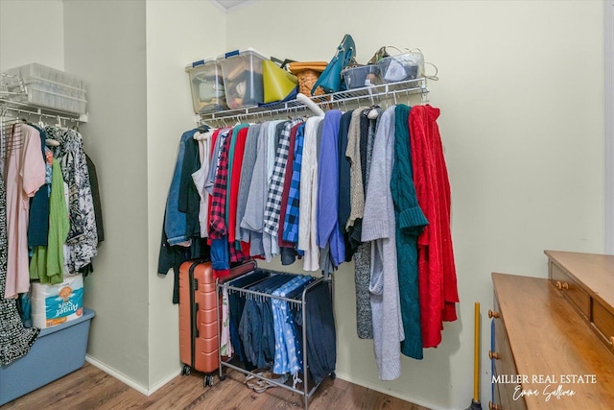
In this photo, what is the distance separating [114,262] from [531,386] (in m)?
2.13

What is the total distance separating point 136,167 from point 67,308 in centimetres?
100

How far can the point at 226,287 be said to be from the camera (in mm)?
1795

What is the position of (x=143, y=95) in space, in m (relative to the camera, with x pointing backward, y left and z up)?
(-1.68, 0.95, 0.63)

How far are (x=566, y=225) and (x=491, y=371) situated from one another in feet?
2.52

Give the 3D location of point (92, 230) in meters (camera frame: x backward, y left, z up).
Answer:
(-1.83, 1.35, -0.16)

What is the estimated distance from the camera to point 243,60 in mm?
1769

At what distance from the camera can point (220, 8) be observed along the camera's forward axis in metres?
2.19

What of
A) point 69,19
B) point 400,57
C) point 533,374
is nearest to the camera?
point 533,374

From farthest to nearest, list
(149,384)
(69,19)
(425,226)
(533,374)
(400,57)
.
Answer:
(69,19)
(149,384)
(400,57)
(425,226)
(533,374)

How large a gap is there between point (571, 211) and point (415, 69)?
95 centimetres

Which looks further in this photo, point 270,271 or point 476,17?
point 270,271

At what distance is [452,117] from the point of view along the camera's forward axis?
152 cm

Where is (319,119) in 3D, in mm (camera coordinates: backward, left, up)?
(-1418, -63, 417)

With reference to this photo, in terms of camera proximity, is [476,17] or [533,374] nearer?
[533,374]

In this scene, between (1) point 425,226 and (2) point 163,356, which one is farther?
(2) point 163,356

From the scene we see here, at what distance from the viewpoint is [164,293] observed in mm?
1809

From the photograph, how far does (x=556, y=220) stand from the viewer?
4.37 feet

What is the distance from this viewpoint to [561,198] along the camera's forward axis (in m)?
1.32

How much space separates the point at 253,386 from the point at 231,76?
1.92 m

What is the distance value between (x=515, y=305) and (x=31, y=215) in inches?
92.2

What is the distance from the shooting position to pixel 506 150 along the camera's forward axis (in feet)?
4.63

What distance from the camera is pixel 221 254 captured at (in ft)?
5.49
